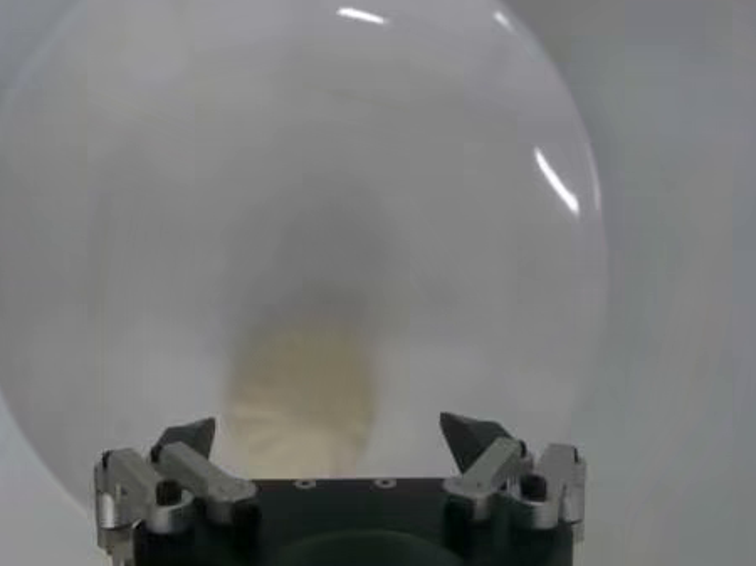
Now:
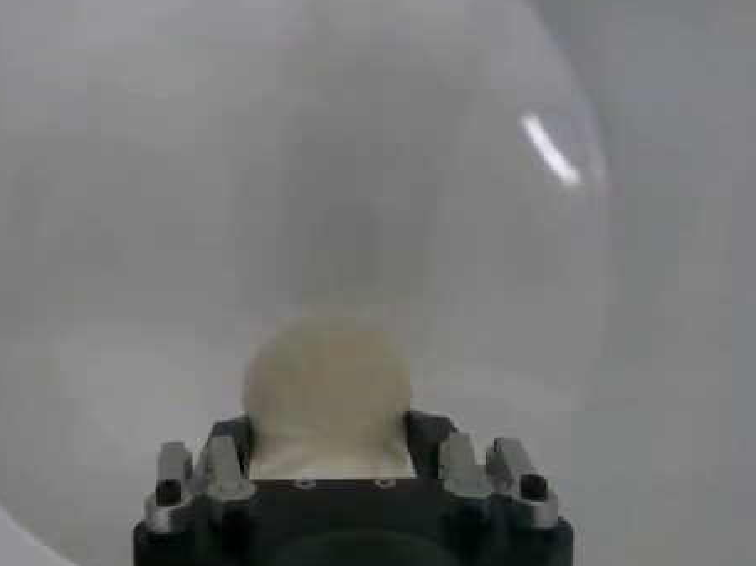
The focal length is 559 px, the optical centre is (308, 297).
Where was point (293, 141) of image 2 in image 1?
[326, 162]
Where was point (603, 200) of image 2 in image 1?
[600, 221]
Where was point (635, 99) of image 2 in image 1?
[629, 132]
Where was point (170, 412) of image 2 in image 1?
[209, 402]
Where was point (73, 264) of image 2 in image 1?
[128, 266]
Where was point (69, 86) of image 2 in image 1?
[133, 108]
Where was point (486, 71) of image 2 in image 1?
[498, 104]
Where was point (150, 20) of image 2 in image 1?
[206, 53]
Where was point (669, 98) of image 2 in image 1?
[659, 131]
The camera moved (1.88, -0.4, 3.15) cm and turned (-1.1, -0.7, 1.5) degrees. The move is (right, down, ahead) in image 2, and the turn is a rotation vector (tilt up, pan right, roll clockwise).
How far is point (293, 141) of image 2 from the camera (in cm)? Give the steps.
Match in image 1: (326, 162)
Lens distortion: small
Without the rotation = (326, 162) rotated by (1.1, 0.7, -1.5) degrees = (329, 150)
Disparity in x = 329 - 293 = 36 px
Pixels from centre = 329 - 308 = 21 px
Depth = (focal length · move right - pixels from centre · move ahead) / disparity = (559 · 1.88 - 21 · 3.15) / 36 = (1050.92 - 66.15) / 36 = 984.77 / 36 = 27.4 cm
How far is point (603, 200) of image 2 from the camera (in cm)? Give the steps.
Match in image 1: (600, 221)
Lens distortion: small
Without the rotation = (600, 221) rotated by (1.1, 0.7, -1.5) degrees = (607, 202)
Disparity in x = 607 - 603 = 4 px, too small to triangulate
Depth by eye ≈ 31.8 cm
